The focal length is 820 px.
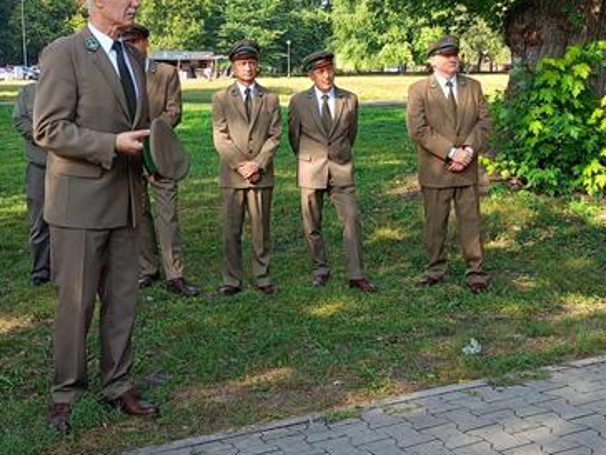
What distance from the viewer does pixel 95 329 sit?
5.91 m

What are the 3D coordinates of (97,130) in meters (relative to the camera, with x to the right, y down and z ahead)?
(-1.10, -0.52, 4.32)

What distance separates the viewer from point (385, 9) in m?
13.0

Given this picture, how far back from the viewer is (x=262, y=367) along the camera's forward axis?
17.4 feet

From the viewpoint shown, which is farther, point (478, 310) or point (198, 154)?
point (198, 154)

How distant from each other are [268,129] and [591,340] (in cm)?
317

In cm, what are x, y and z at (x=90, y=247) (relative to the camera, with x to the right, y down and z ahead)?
(-114, 11, 439)

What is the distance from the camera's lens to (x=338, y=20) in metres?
64.7

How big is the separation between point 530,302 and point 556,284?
0.72 metres

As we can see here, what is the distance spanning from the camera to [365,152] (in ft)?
54.4

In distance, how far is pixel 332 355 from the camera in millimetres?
5453

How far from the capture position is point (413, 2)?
12188mm

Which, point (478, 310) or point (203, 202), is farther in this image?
point (203, 202)

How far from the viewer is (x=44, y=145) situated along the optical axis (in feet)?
13.7

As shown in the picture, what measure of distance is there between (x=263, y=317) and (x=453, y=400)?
2025 millimetres

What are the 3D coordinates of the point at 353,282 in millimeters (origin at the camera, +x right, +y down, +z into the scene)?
(439, 472, 7134)

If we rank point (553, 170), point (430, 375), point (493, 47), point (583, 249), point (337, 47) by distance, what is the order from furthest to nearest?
point (337, 47), point (493, 47), point (553, 170), point (583, 249), point (430, 375)

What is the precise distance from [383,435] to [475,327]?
80.7 inches

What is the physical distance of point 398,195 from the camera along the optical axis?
38.3 feet

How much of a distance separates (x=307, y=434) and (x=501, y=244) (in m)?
5.07

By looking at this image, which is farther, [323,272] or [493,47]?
[493,47]

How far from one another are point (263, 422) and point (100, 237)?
4.35ft

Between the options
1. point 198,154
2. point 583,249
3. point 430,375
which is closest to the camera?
point 430,375
